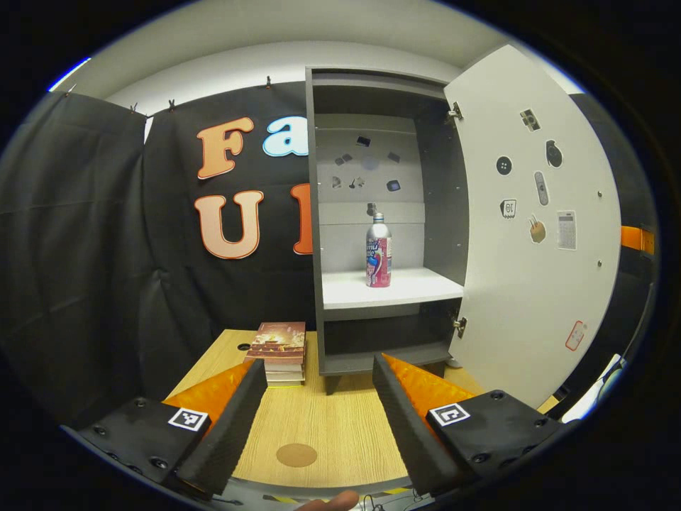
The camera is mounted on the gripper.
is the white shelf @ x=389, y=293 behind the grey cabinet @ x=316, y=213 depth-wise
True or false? True
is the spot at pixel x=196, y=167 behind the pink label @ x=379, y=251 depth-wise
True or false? True
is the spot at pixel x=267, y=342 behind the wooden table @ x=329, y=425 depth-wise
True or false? True
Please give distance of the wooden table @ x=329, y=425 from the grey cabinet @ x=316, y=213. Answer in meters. 0.554m
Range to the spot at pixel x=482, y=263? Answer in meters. 0.413m
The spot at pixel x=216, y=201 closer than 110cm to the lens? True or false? True
